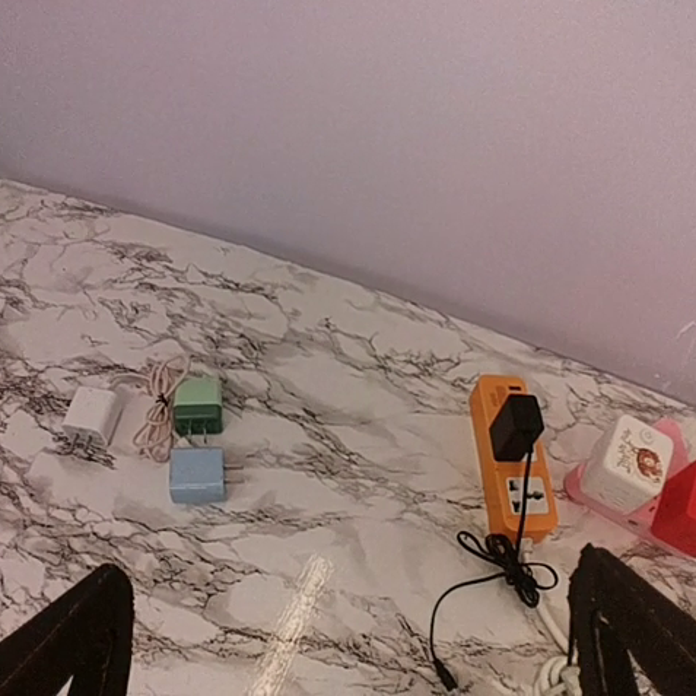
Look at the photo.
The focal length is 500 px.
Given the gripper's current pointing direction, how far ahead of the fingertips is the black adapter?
238mm.
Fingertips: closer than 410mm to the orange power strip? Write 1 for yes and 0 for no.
1
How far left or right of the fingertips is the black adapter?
135mm to the right.
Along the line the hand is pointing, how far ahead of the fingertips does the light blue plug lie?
226mm.
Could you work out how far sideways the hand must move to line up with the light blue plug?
111mm to the left.
